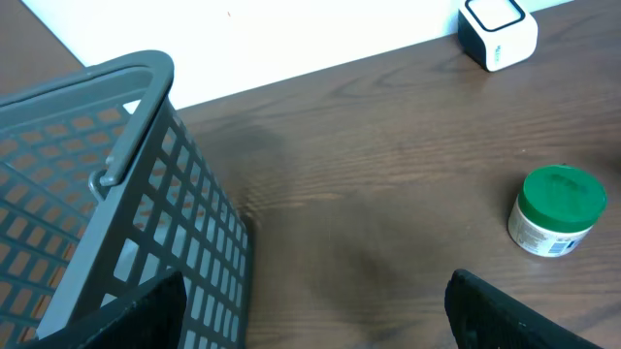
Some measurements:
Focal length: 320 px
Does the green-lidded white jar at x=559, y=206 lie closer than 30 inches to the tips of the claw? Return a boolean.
true
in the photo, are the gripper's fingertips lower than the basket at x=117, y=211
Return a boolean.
true
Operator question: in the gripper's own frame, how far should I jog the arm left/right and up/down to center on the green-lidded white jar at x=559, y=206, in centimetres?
right by 23.3 centimetres / down by 8.4 centimetres
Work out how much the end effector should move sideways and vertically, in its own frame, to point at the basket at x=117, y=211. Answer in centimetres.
left by 11.2 centimetres / down by 2.7 centimetres
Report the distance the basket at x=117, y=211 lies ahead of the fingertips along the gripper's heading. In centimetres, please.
around 8.2 centimetres
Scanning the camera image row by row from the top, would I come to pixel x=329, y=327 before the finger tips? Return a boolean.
false
